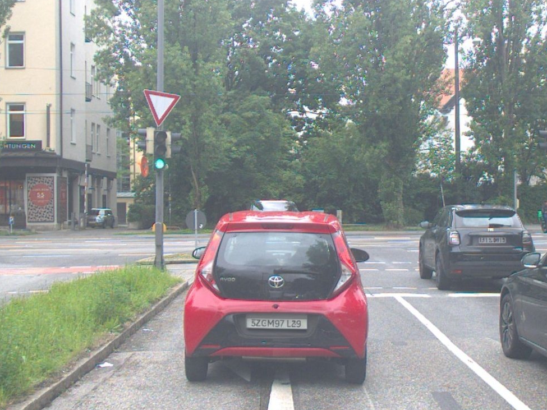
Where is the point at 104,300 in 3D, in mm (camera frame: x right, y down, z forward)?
(-1927, 1046, 10454)

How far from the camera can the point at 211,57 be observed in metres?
51.5

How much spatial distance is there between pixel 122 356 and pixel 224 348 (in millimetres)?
2044

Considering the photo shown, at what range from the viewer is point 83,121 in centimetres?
6534

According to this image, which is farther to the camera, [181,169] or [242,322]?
[181,169]

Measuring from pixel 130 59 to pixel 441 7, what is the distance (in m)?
20.6

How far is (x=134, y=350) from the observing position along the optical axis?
9635 mm

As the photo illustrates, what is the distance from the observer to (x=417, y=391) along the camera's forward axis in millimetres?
7548

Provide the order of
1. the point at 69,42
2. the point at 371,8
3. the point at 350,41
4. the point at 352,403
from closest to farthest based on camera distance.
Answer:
the point at 352,403
the point at 350,41
the point at 371,8
the point at 69,42

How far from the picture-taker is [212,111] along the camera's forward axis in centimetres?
4972

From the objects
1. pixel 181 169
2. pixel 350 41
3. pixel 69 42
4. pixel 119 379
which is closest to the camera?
pixel 119 379

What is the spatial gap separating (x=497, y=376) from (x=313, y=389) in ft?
6.20

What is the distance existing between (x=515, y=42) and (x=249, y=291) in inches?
2137

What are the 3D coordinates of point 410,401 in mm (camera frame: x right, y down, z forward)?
(1091, 1495, 7194)

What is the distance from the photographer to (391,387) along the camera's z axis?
7655mm

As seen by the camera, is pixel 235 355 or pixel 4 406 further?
pixel 235 355

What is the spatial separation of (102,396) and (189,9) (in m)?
44.7

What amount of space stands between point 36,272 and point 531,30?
45.1 m

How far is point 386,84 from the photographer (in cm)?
4790

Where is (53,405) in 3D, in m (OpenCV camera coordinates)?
(-1.65, 1.42, 6.85)

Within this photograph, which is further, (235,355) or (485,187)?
(485,187)

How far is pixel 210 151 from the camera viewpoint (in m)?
51.1

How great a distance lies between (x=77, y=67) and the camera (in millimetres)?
63745
